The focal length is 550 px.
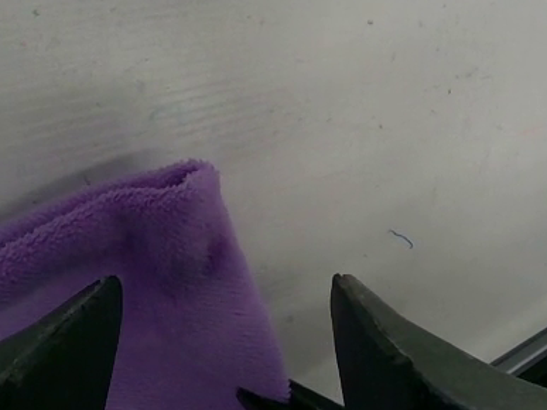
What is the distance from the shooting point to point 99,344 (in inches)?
4.81

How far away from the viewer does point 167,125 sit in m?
0.197

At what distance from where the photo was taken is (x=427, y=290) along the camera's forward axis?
324 millimetres

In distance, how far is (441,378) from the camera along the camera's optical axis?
80mm

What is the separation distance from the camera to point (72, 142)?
0.180m

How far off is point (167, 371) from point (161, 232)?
6.3 cm

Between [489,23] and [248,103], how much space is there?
0.142m

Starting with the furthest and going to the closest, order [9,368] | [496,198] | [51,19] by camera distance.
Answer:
1. [496,198]
2. [51,19]
3. [9,368]

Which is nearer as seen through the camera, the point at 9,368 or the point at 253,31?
the point at 9,368

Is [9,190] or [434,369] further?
[9,190]

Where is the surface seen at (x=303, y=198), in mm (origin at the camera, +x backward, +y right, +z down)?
(-246, 13, -3)

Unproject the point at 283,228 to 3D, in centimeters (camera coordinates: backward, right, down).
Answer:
(-24.5, 0.4, 1.0)

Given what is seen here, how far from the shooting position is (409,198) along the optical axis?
0.286 meters

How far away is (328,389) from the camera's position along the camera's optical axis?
0.305 meters

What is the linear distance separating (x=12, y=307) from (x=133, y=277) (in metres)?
0.040

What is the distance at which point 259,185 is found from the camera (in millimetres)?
229

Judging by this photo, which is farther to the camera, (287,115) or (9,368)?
(287,115)

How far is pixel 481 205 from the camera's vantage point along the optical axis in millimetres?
325

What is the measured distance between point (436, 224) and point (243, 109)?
14.6 centimetres

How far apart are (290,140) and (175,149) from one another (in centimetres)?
5.2

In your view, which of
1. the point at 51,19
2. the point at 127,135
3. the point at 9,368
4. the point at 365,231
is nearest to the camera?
the point at 9,368

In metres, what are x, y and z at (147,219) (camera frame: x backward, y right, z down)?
(-0.179, -0.041, 0.005)

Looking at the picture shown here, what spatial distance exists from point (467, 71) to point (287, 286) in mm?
140
